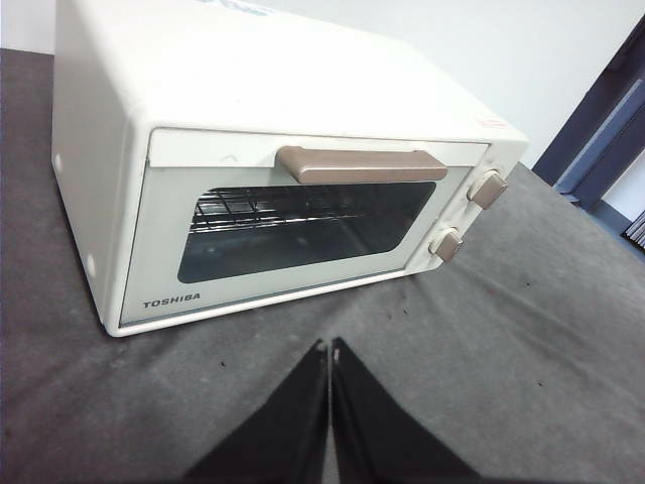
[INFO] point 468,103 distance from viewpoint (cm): 45
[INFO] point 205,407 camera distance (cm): 34
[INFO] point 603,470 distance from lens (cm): 44
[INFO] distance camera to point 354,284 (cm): 47
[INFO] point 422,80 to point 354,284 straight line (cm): 21
